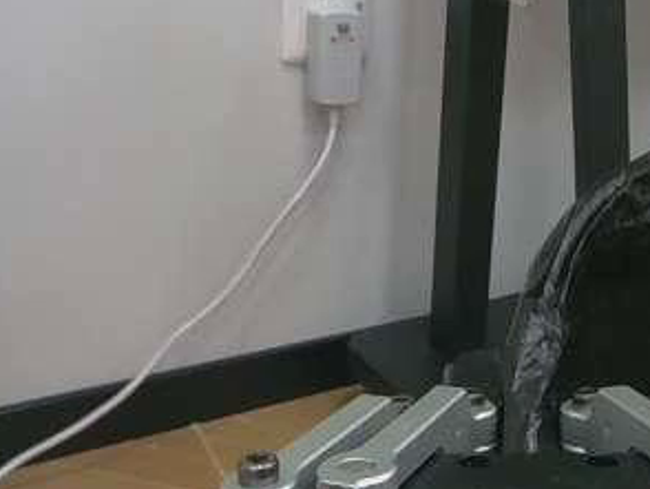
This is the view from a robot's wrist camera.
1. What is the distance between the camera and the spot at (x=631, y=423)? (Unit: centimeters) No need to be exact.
~17 cm
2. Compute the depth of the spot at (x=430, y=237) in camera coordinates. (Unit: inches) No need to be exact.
~37 in
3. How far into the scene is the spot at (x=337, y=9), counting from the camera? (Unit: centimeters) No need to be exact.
~80 cm
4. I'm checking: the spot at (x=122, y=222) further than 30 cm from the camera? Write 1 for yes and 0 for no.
1
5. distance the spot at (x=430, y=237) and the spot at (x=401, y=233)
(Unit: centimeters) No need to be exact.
~4 cm
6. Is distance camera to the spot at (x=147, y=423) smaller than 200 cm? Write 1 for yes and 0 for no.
1
